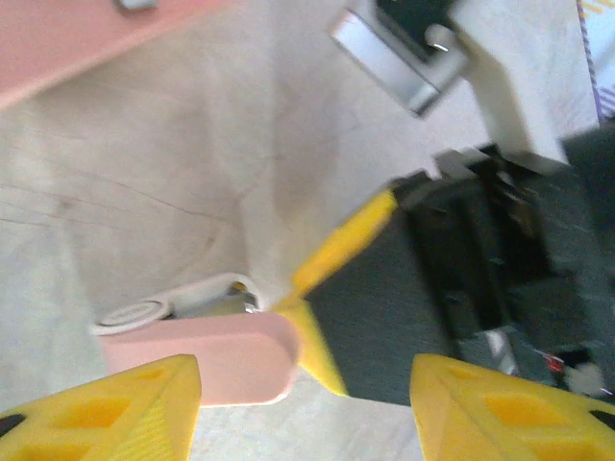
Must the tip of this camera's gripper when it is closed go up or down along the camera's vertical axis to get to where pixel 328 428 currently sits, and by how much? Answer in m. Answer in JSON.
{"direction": "down", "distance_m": 0.072}

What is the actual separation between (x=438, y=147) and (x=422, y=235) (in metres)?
0.170

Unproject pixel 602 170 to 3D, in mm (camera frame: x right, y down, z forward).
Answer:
(84, -17, 104)

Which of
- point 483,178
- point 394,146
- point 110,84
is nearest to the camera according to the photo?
point 483,178

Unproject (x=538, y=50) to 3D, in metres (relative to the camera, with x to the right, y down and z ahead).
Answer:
(0.210, -0.161, 0.331)

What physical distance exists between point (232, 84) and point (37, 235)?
0.308 ft

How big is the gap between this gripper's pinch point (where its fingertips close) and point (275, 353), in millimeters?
15

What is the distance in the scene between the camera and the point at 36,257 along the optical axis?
12.3cm

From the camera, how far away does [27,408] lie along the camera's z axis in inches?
2.56

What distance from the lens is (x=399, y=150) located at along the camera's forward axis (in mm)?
227

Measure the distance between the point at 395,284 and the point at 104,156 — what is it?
0.109 m

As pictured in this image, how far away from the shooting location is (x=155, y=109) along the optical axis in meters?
0.143

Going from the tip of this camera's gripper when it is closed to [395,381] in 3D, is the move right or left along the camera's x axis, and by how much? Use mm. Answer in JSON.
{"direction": "right", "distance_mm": 27}

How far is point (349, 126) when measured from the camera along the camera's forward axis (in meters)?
0.202

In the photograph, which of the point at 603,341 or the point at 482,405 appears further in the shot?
the point at 603,341

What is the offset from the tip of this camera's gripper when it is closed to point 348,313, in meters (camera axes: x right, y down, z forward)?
(0.013, -0.012, 0.016)

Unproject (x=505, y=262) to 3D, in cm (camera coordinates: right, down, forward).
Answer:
(5.3, 0.8, 9.7)

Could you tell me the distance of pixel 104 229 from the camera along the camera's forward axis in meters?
0.134

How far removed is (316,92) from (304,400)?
155 mm

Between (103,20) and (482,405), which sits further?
(103,20)

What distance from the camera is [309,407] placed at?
195mm

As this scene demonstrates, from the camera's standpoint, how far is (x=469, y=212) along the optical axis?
0.096 metres

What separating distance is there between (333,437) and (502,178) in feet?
0.547

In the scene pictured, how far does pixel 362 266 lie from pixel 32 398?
11.7 cm

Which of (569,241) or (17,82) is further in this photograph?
(17,82)

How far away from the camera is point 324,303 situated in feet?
0.359

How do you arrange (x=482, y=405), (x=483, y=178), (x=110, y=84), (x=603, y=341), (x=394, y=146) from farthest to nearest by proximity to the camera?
(x=394, y=146), (x=110, y=84), (x=483, y=178), (x=603, y=341), (x=482, y=405)
